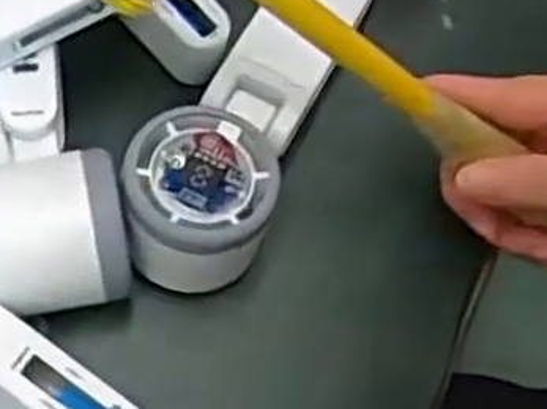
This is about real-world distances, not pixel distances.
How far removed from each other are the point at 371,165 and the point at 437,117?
7.7 centimetres

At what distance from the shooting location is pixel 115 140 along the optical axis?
0.421 m

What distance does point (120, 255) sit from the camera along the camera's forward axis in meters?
0.359

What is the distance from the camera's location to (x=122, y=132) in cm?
42.2

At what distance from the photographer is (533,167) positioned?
366 millimetres

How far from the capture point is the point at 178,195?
354 mm

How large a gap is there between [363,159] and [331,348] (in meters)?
0.085

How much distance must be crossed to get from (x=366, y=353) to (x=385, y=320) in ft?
0.054

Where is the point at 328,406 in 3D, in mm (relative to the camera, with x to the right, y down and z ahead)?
(21, 78, 388)

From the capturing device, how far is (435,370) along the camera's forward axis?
39.7 cm

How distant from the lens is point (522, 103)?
370 millimetres

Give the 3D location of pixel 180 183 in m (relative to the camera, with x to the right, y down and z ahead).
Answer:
(-0.034, -0.008, 0.356)

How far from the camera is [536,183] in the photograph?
36.6 centimetres

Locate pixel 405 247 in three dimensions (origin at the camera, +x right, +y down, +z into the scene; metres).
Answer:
(0.055, 0.018, 0.423)

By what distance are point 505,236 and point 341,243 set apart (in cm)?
6.5

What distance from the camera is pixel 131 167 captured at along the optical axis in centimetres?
35.0
